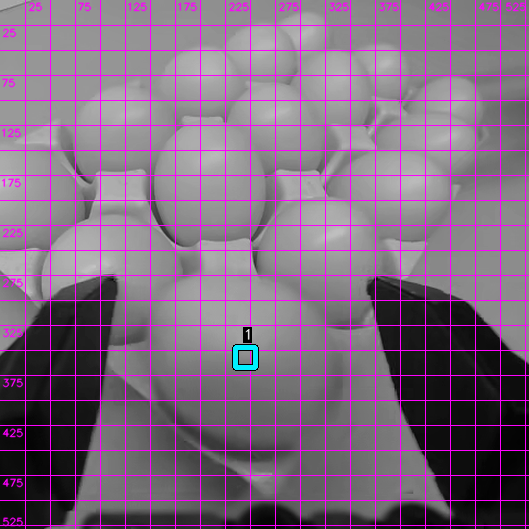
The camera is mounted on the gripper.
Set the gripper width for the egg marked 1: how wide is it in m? 0.049
